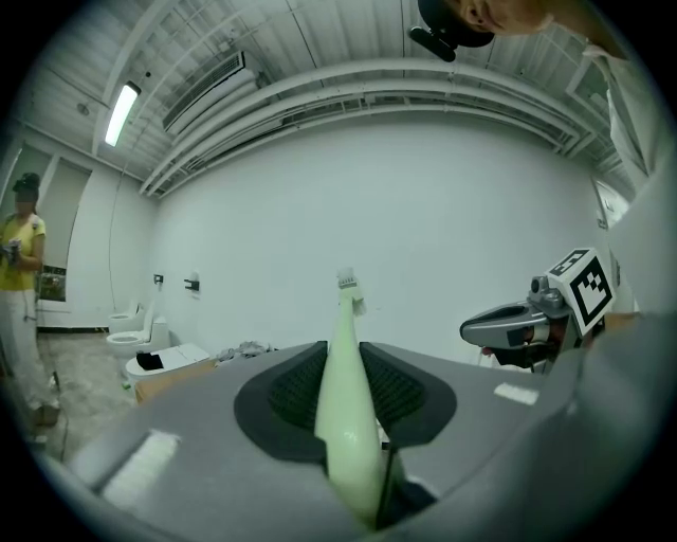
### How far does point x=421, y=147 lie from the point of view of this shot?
94.2 cm.

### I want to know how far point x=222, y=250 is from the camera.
119.3 cm.

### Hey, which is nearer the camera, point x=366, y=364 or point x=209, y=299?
Point x=366, y=364.

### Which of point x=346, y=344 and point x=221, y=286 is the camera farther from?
Point x=221, y=286.

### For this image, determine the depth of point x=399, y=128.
99.9 cm.

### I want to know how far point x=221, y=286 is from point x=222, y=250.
31.1 cm.

